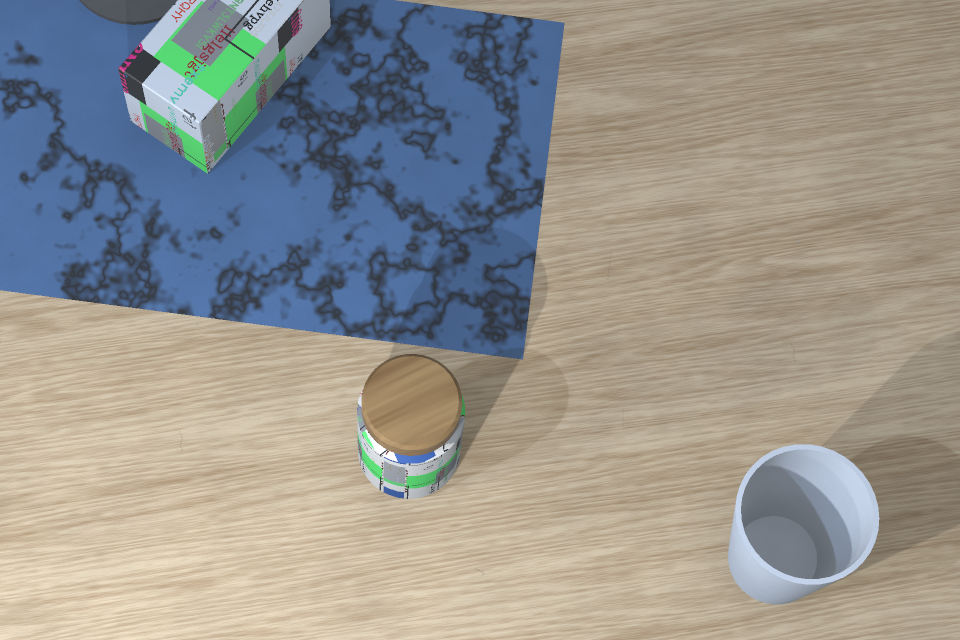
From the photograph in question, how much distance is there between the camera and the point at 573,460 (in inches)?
50.46

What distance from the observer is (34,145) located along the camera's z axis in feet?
4.375

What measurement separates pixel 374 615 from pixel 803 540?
0.253 m

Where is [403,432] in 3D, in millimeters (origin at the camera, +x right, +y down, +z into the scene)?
(-41, 61, 1179)

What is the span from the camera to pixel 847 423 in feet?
4.258

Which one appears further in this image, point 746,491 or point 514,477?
point 514,477

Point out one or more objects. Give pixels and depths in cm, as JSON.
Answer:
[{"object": "jar", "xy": [410, 426], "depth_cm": 118.0}]

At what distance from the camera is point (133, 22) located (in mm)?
1362

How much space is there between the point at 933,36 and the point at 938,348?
0.212m

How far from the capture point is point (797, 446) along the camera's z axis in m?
1.185

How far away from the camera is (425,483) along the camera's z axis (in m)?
1.237

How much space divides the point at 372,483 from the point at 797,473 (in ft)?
0.804

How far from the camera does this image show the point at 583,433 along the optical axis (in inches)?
50.70

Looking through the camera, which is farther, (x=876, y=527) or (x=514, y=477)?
(x=514, y=477)

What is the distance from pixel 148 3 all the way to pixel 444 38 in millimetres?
187

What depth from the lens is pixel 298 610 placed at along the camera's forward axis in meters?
1.243

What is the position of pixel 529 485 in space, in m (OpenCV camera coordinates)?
(0.029, 0.097, 1.275)
